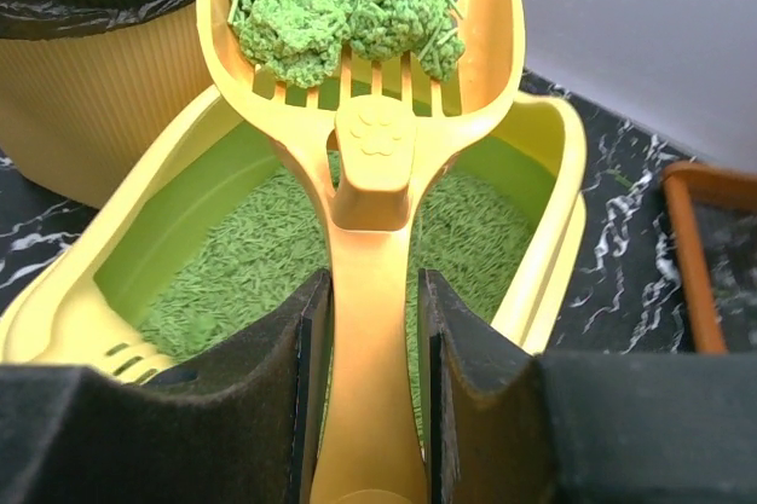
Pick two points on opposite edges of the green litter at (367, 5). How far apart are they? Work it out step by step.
Physical size ≈ 7.7 cm
Endpoints: (229, 13), (455, 1)
Apparent size = sqrt((455 - 229)^2 + (13 - 1)^2) = 226 px
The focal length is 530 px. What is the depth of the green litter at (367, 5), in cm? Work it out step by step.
Distance from the camera = focal length * physical size / apparent size = 530 * 7.7 / 226 = 18.1 cm
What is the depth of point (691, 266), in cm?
45.4
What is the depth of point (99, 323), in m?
0.293
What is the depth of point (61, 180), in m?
0.421
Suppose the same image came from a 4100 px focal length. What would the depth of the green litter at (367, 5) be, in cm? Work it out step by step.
Distance from the camera = focal length * physical size / apparent size = 4100 * 7.7 / 226 = 139.7 cm
